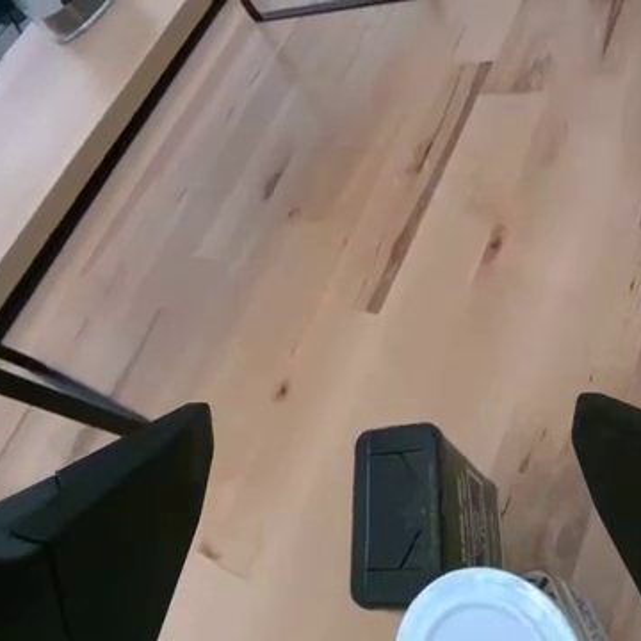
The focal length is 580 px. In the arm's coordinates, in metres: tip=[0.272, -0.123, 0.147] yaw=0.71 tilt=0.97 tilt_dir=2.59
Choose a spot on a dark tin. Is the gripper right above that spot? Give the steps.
Dark tin: at (419, 513)
Going straight down, the gripper lands at: (523, 561)
Offset right in the image ≈ -0.019 m
Offset up in the image ≈ 0.003 m
Image right, in the arm's axes = (cos(yaw), sin(yaw)) = (cos(0.71), sin(0.71)) = (0.758, 0.652)
Image up, in the arm's axes = (-sin(yaw), cos(yaw)) = (-0.652, 0.758)
Move = offset right × image right + offset up × image up = -0.019 × (0.758, 0.652) + 0.003 × (-0.652, 0.758) = (-0.016, -0.010) m
New position = tip + move = (0.272, -0.123) + (-0.016, -0.010) = (0.256, -0.133) m
Distance to move = √((-0.016)² + (-0.010)²) = 0.019 m
Lined up (within 0.02 m)? 0.019 < 0.02, so yes
